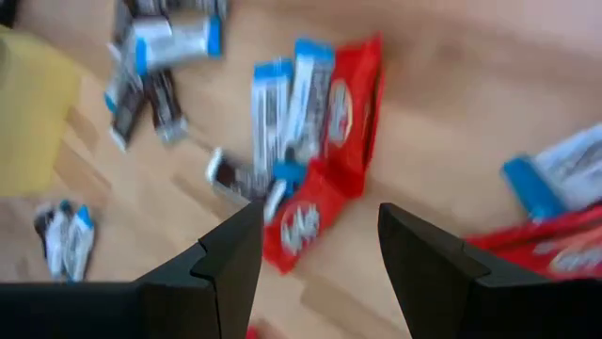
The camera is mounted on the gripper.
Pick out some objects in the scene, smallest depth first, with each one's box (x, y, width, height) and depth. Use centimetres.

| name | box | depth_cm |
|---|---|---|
| red snack packet | [467, 205, 135, 76] | 13.3 |
| white and blue packet | [502, 123, 100, 98] | 14.1 |
| red snack packet | [263, 35, 121, 239] | 18.8 |
| white and blue packet | [279, 39, 56, 125] | 19.9 |
| white and blue packet | [251, 57, 42, 122] | 21.7 |
| white and blue packet | [135, 15, 87, 61] | 25.0 |
| white and blue packet | [104, 17, 68, 97] | 29.7 |
| white and blue packet | [63, 205, 32, 77] | 32.2 |

